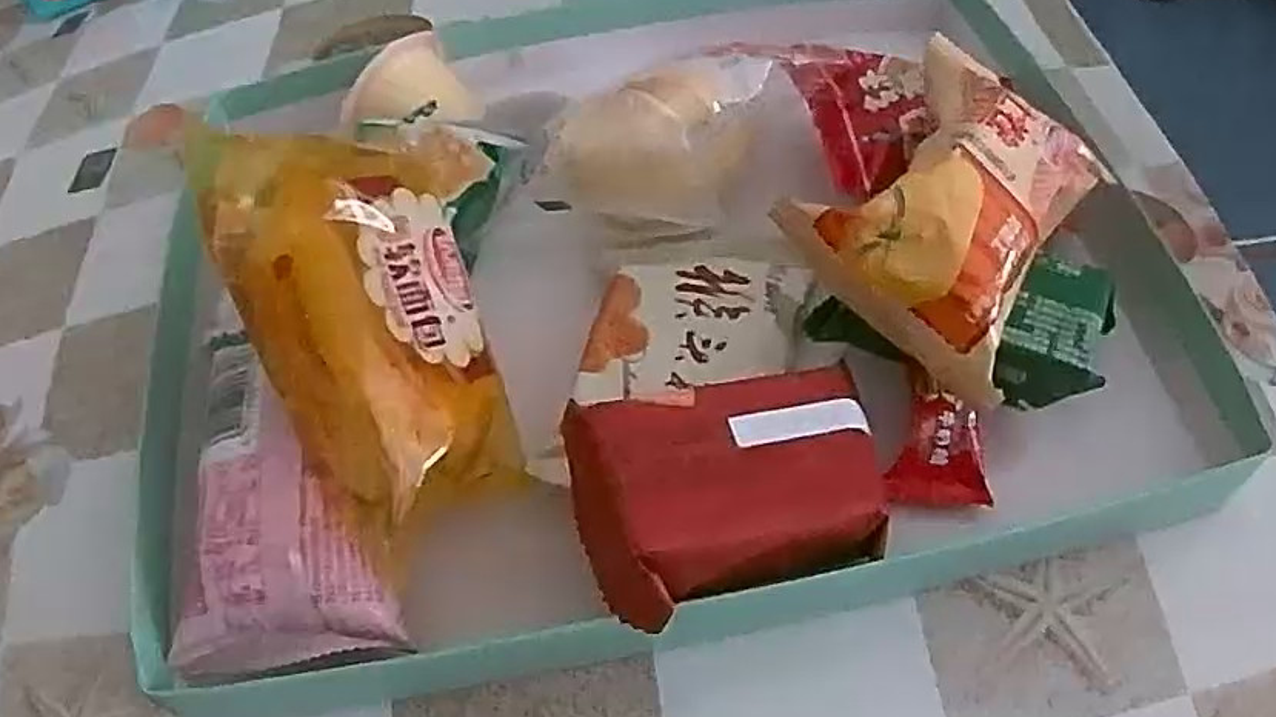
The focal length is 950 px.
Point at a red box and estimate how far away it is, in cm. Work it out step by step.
Location: (733, 483)
Opposite edges: (576, 522), (880, 473)
Size in pixels = sqrt((880 - 576)**2 + (522 - 473)**2) = 308 px
Real size ~ 6.7 cm
Distance = focal length * real size / size in pixels = 950 * 6.7 / 308 = 20.7 cm
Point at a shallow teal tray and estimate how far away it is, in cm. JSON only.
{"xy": [1144, 270], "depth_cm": 26.0}
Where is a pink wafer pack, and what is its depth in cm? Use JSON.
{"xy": [280, 582], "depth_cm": 20.4}
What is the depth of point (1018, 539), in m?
0.217
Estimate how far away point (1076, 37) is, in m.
0.348
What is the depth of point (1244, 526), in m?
0.234
